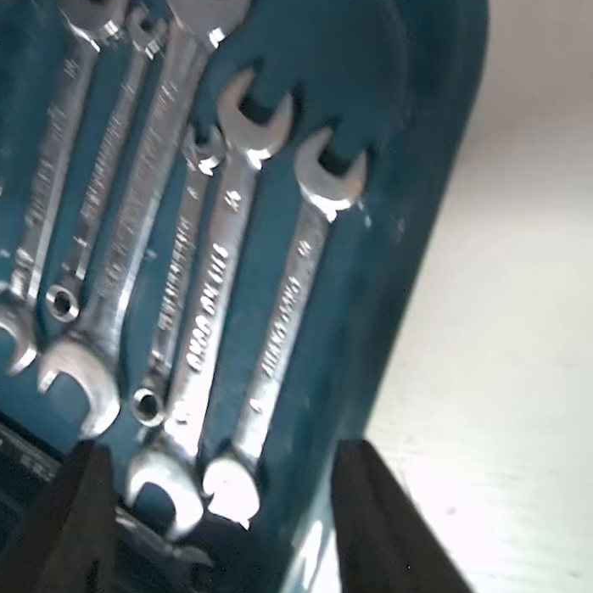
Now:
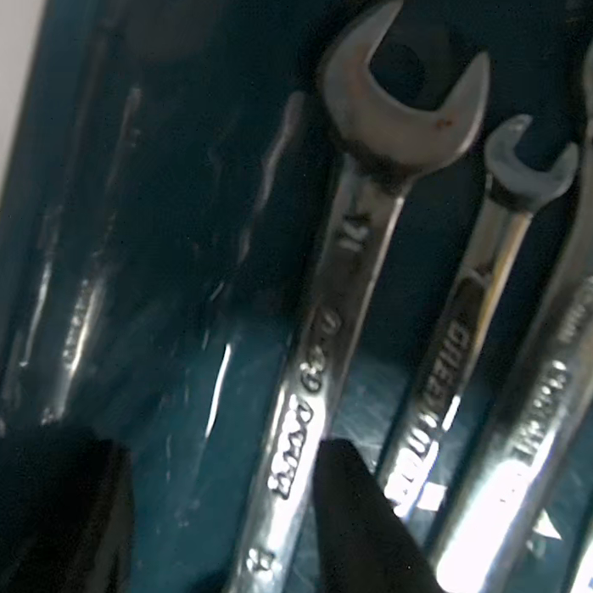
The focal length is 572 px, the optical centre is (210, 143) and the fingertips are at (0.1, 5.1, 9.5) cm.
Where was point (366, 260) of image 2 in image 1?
[77, 80]
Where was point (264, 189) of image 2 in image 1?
[29, 48]
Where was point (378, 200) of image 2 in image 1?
[84, 49]
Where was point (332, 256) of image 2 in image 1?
[60, 78]
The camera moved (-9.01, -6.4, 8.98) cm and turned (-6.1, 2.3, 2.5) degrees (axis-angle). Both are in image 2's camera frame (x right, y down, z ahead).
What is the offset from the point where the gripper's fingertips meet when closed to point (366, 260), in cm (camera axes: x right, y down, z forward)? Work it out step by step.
Same point in image 1: (77, 80)
Lens distortion: small
With the camera's turn undone = (77, 80) rotated by (6.1, -2.3, -2.5) degrees = (46, 23)
Shift in x = 46 − 366 = -320 px
Pixels from centre = 46 − 210 = -164 px
Depth = (focal length × move right − pixels from centre × move ahead) ÷ shift = (572 × (-9.01) − (-164) × 8.98) ÷ (-320) = (-5153.72 − (-1472.72)) ÷ (-320) = -3681 ÷ (-320) = 11.5 cm
Right of the camera ≈ 3.1 cm
Down from the camera ≈ 2.2 cm
Offset = (right, down, depth) − fingertips = (3.1, 2.2, 11.5) − (0.1, 5.1, 9.5) = (3.0, -2.9, 2.0) cm
Between the fingers? no
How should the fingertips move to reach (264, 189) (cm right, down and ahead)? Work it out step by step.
Same point in image 1: (29, 48)
Lens distortion: small
With the camera's turn undone = (29, 48) rotated by (6.1, -2.3, -2.5) degrees = (-7, -9)
Shift in x = -7 − 264 = -271 px
Pixels from centre = -7 − 210 = -217 px
Depth = (focal length × move right − pixels from centre × move ahead) ÷ shift = (572 × (-9.01) − (-217) × 8.98) ÷ (-271) = (-5153.72 − (-1948.66)) ÷ (-271) = -3205.06 ÷ (-271) = 11.8 cm
Right of the camera = (x − centre x) × depth ÷ focal length = (264 − 210) × 11.8 ÷ 572 = 1.1 cm
Down from the camera = (y − centre y) × depth ÷ focal length = (189 − 143) × 11.8 ÷ 572 = 0.9 cm
Offset = (right, down, depth) − fingertips = (1.1, 0.9, 11.8) − (0.1, 5.1, 9.5) = (1.0, -4.2, 2.3) cm
Between the fingers? no
